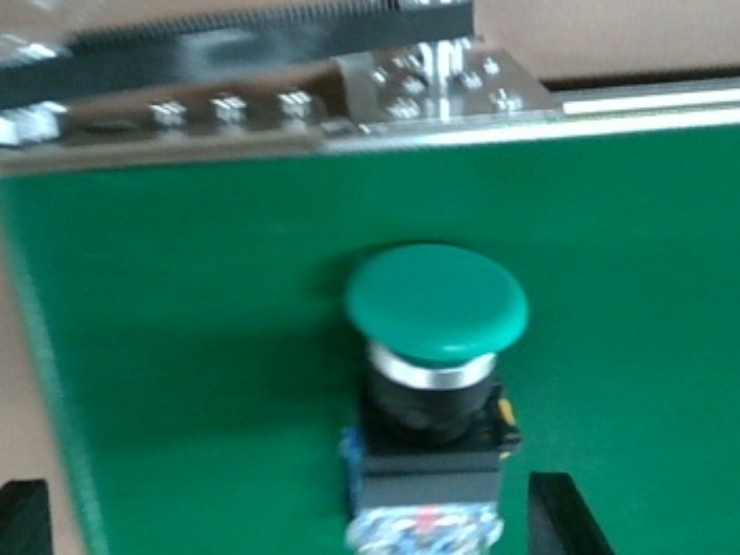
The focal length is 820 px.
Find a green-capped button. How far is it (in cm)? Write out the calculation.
Position in the image: (439, 304)
Edge pixels: (346, 305), (526, 305)
Apparent size = 526 − 346 = 180 px
True size ≈ 4.1 cm
Depth = focal length × true size / apparent size = 820 × 4.1 / 180 = 18.7 cm
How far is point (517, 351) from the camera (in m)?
0.208
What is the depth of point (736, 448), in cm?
22.3
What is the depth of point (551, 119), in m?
0.187
